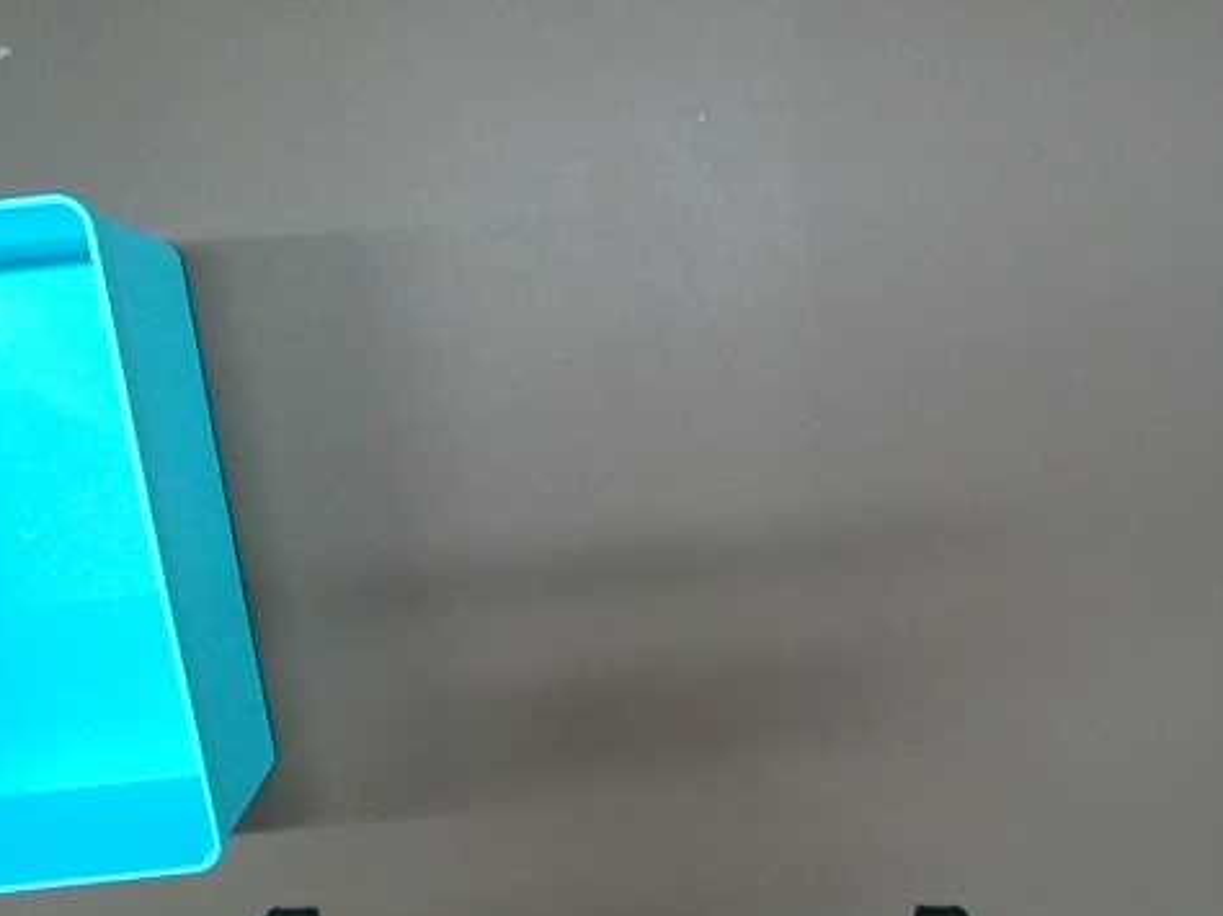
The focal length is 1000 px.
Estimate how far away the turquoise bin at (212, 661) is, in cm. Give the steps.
True span: about 33.6 cm
Edge pixels: (63, 197), (63, 886)
Span in pixels = 886 - 197 = 689 px
Distance from the camera = focal length * true span / span in pixels = 1000 * 33.6 / 689 = 48.8 cm
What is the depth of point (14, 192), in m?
0.52
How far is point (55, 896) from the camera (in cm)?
60.1
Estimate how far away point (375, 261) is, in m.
0.53
